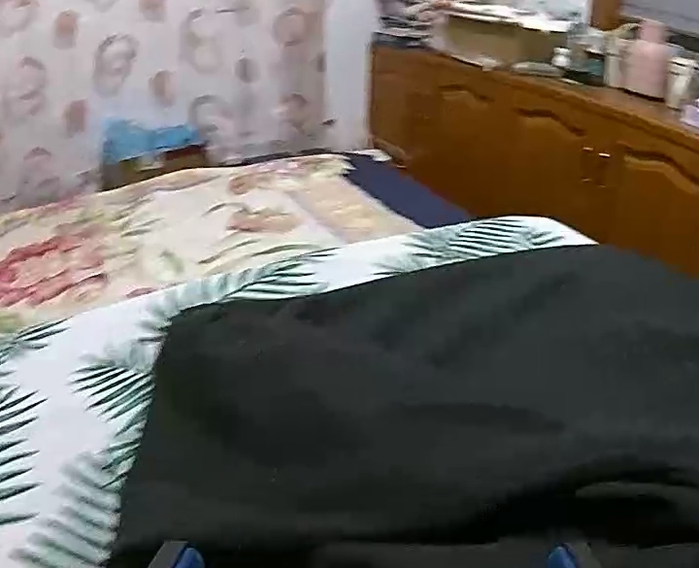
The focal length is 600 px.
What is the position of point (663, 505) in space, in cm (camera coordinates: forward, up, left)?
(18.4, -7.5, -11.4)

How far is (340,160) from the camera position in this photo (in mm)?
1502

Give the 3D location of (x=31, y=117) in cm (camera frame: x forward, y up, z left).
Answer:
(165.8, 56.5, 98.8)

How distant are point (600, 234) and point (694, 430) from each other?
1.272 meters

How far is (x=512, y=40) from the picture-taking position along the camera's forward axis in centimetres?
158.4

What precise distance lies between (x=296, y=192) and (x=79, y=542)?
1.134m

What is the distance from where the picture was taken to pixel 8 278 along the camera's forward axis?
966 mm

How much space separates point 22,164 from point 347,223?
1.200 meters

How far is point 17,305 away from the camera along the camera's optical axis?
0.884m

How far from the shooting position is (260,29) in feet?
6.204

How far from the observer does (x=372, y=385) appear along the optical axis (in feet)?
0.798

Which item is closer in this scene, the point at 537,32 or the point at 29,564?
the point at 29,564

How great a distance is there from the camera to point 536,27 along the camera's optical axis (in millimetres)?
1584

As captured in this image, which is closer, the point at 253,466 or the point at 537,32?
the point at 253,466

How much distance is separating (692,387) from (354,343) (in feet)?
0.617

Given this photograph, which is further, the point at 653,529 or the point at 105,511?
the point at 105,511

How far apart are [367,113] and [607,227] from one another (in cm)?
113.5

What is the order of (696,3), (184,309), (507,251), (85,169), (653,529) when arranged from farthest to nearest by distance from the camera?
(85,169) > (696,3) > (507,251) > (184,309) > (653,529)

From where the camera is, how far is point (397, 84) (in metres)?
2.042

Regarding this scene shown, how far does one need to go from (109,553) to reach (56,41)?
185.2 cm

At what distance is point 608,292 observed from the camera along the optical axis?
1.227ft

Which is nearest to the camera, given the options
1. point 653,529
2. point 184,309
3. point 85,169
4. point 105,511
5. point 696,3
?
point 653,529

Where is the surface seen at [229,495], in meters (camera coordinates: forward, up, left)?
(0.206, -0.076, 0.045)
